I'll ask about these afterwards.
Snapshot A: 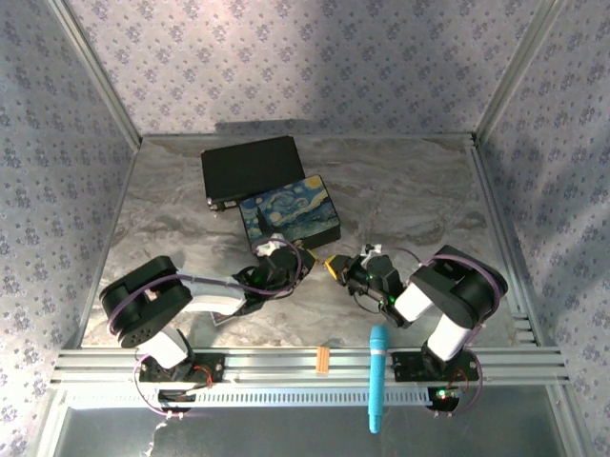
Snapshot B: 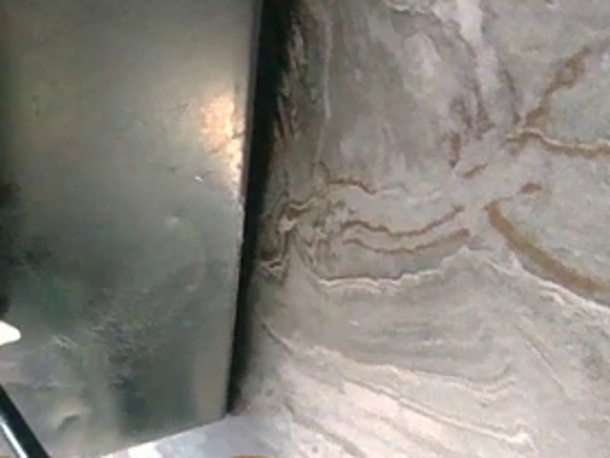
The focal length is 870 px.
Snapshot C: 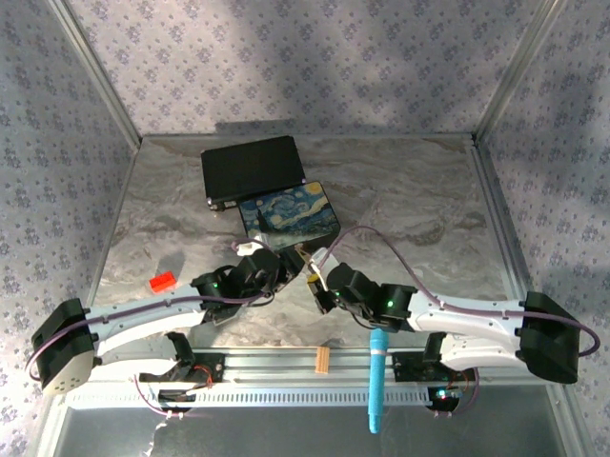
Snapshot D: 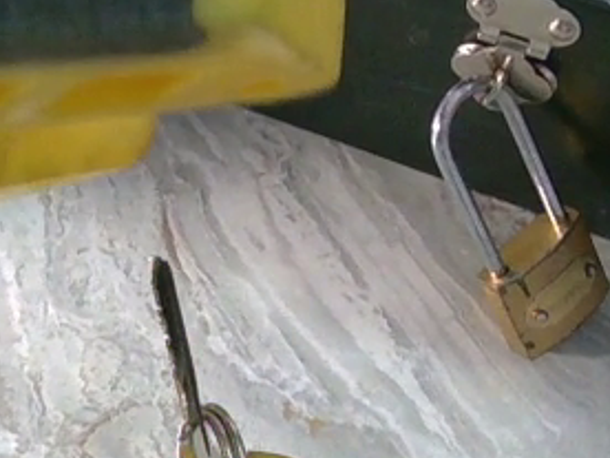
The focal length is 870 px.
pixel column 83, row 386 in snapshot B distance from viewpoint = 199 millimetres
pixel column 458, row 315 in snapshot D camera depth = 233 millimetres
